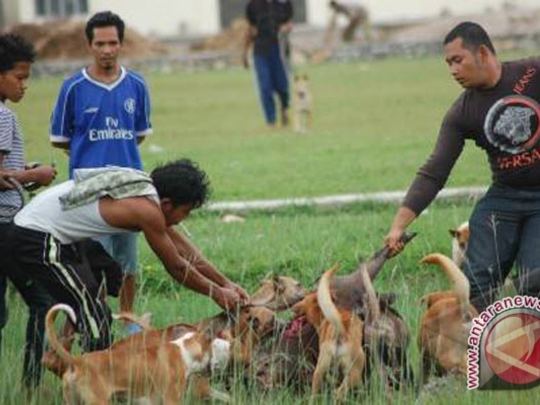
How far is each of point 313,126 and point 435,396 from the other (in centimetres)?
3031

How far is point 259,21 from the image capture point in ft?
143

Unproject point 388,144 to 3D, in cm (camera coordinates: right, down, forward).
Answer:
(138, -68, 3425)

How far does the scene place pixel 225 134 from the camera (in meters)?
41.1

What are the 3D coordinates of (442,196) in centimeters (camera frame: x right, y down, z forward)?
(139, -5, 2372)

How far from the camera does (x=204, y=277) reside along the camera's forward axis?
13126mm

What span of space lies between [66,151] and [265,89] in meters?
25.2

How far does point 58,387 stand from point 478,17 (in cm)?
6709

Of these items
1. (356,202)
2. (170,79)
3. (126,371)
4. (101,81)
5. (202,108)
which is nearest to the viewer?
(126,371)

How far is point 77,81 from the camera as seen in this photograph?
15.7 meters

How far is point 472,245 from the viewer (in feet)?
45.9

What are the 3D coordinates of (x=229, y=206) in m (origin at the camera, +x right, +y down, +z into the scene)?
(-0.34, 0.04, 24.44)

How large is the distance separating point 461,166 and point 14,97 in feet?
47.3

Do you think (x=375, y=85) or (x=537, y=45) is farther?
(x=537, y=45)

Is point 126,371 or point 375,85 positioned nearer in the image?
point 126,371

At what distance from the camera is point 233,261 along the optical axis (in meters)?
19.5

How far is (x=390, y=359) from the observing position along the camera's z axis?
12288 millimetres

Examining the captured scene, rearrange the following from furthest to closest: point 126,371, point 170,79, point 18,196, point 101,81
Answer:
1. point 170,79
2. point 101,81
3. point 18,196
4. point 126,371

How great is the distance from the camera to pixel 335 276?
13546mm

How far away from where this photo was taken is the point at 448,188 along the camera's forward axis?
24.7 m

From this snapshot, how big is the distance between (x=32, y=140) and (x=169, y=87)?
2856 cm

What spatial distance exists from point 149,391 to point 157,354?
208 mm

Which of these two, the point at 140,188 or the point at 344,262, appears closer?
the point at 140,188
